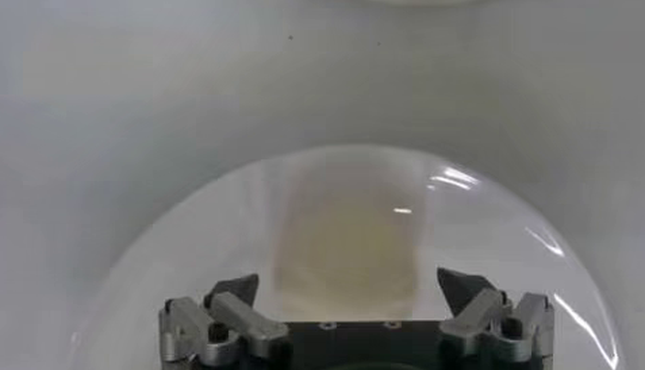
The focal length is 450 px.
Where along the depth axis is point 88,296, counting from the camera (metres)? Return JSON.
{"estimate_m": 0.250}

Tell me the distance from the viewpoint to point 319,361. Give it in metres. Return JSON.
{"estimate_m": 0.145}

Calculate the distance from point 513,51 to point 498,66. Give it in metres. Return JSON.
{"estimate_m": 0.013}

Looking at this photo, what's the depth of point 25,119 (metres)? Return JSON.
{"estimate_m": 0.246}

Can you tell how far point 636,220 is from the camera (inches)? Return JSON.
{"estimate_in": 10.8}

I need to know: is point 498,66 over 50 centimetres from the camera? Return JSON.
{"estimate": false}

